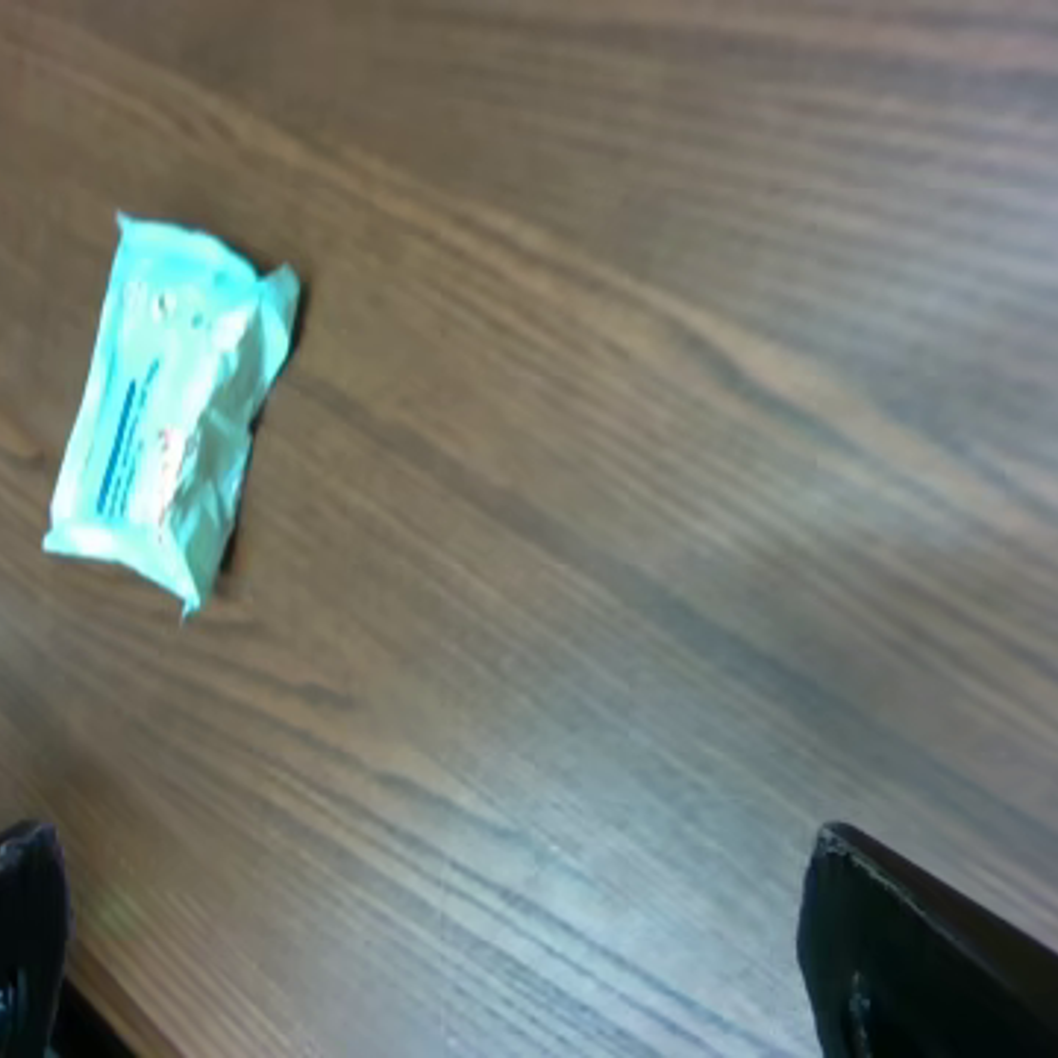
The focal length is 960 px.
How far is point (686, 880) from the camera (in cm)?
27.1
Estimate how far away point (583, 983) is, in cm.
29.0
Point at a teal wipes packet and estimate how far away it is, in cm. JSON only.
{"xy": [195, 312], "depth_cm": 31.6}
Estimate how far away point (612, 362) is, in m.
0.27
